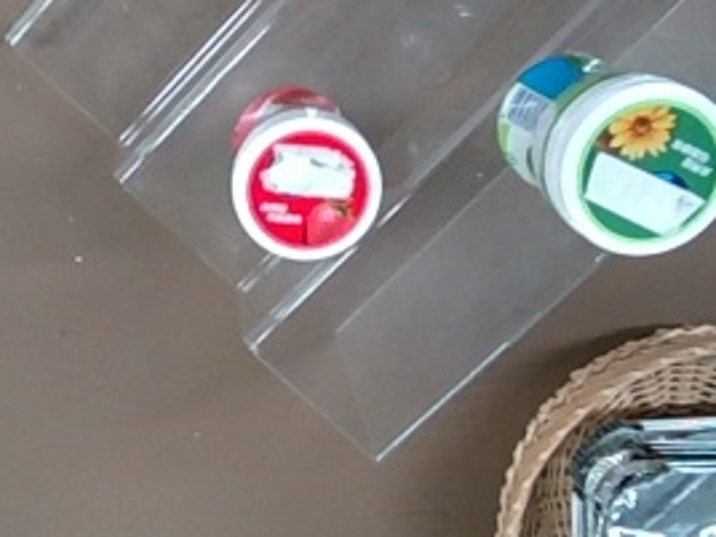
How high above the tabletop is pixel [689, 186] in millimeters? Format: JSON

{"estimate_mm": 233}

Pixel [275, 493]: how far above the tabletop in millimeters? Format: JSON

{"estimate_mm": 0}

